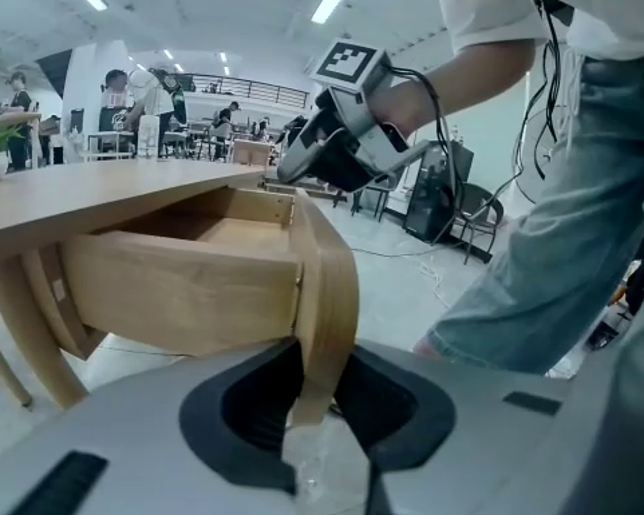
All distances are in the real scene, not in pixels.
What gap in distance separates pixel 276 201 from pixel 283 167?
0.315 ft

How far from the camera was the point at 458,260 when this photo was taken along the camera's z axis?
5.601 feet

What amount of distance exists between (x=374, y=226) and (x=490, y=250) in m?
1.31

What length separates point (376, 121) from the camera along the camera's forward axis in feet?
0.62

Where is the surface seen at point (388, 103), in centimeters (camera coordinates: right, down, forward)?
(7.9, -17.4, 18.7)

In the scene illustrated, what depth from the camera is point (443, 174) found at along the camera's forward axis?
1.83m

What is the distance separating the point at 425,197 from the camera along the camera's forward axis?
6.715ft

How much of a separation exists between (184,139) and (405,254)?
3661mm

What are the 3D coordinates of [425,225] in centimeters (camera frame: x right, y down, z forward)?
(111.9, -33.3, 204.4)

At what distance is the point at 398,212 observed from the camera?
9.674 feet

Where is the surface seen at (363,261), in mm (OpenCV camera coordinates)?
(266, 27, 1288)

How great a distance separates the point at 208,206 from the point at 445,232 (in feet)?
7.98

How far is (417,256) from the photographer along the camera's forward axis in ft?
5.16

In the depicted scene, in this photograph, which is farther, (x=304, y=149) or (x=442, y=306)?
(x=442, y=306)

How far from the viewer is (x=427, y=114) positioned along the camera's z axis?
18.3 centimetres

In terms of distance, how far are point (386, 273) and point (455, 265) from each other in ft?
2.75

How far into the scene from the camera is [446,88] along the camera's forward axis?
0.532 ft

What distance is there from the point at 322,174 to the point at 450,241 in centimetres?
248.9

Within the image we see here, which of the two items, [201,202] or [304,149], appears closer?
[304,149]

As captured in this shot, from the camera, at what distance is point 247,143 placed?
2875 mm

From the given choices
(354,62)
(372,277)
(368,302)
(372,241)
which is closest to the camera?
(354,62)

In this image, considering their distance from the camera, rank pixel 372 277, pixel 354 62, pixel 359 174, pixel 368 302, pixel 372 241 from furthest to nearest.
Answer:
pixel 372 241
pixel 372 277
pixel 368 302
pixel 359 174
pixel 354 62

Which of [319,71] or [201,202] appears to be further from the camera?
[201,202]
